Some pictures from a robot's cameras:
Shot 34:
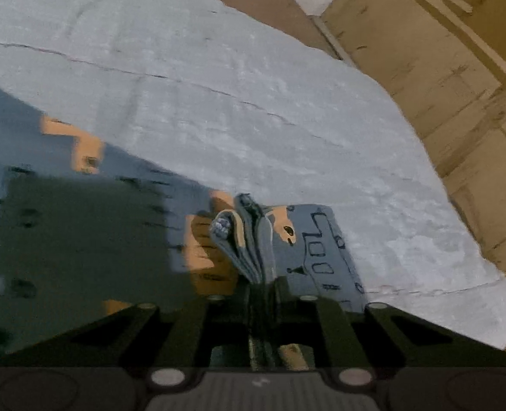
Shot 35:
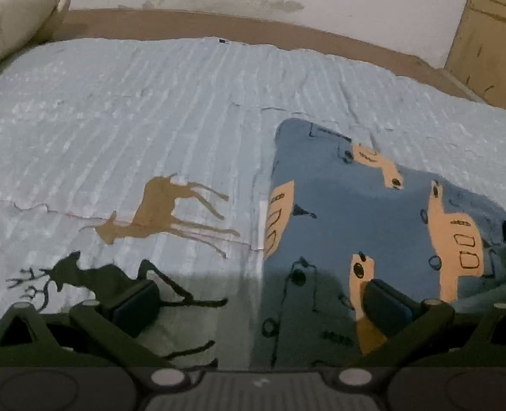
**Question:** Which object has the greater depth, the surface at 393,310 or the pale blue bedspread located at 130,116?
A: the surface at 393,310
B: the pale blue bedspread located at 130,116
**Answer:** B: the pale blue bedspread located at 130,116

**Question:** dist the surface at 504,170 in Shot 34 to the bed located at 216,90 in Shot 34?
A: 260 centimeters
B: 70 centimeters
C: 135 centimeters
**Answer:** B: 70 centimeters

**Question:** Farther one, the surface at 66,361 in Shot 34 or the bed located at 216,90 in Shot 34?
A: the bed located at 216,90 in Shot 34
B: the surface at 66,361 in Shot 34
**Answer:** A: the bed located at 216,90 in Shot 34

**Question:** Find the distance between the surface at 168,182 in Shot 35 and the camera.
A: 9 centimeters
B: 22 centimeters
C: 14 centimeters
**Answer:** B: 22 centimeters

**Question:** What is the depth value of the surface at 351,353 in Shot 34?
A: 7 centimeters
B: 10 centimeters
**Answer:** A: 7 centimeters

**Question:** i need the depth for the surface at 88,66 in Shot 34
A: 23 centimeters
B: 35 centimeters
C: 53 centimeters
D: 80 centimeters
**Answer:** A: 23 centimeters

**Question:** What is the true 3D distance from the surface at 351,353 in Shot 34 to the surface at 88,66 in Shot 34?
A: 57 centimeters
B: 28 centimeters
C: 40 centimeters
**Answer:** B: 28 centimeters

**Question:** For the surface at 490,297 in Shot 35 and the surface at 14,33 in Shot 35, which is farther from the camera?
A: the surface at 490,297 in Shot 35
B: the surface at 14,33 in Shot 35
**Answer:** B: the surface at 14,33 in Shot 35

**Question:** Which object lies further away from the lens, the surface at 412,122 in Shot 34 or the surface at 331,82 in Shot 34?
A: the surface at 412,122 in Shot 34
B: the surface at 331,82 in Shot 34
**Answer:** A: the surface at 412,122 in Shot 34

